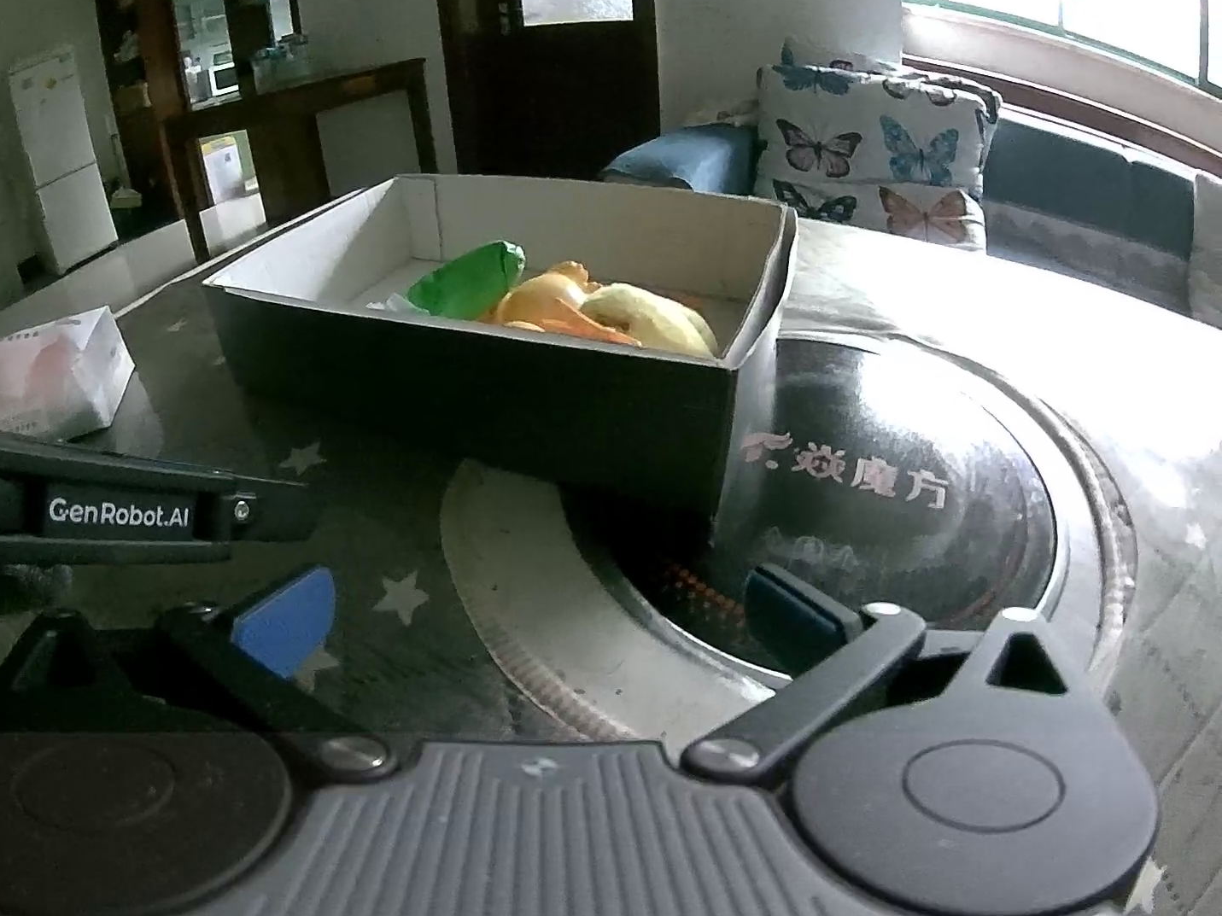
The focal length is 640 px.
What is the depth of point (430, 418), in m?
0.284
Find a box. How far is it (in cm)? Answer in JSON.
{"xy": [640, 422], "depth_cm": 23.3}
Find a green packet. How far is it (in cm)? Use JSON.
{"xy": [470, 284], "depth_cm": 27.7}
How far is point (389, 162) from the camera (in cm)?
263.8
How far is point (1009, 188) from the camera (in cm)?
132.6
